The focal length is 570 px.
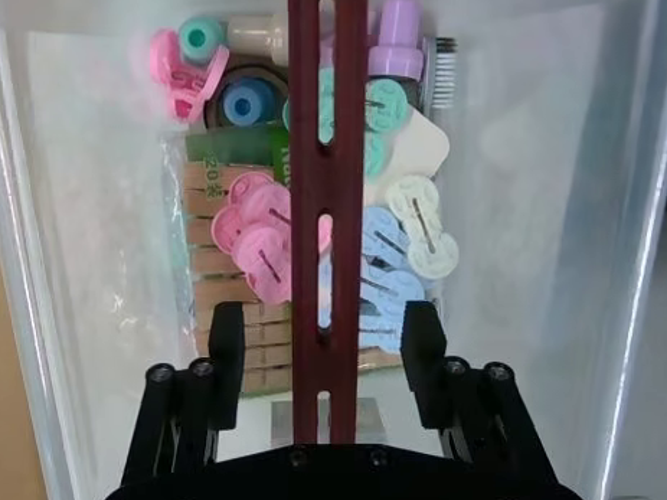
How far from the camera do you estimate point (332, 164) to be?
0.148 metres

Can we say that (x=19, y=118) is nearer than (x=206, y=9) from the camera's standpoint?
Yes

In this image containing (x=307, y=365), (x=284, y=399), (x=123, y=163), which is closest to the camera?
(x=307, y=365)

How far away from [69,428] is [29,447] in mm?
267

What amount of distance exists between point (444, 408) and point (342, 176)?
0.224 ft

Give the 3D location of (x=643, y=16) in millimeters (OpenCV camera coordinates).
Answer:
(80, -61, 155)

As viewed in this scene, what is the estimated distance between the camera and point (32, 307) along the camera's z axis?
17.1 cm

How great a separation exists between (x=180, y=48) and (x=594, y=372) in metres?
0.230

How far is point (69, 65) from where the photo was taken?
0.669 ft

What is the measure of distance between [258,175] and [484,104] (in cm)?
12.1

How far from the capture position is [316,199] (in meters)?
0.150

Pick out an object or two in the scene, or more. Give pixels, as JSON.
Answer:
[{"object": "bar handle", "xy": [329, 136]}]

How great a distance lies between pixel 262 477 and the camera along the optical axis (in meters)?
0.116

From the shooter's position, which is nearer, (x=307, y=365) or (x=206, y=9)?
(x=307, y=365)

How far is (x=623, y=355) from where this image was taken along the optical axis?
185mm

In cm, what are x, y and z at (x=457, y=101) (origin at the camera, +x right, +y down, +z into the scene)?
(6.3, -7.6, 29.8)

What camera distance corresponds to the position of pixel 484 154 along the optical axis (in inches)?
11.99

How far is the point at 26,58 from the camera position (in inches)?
6.66
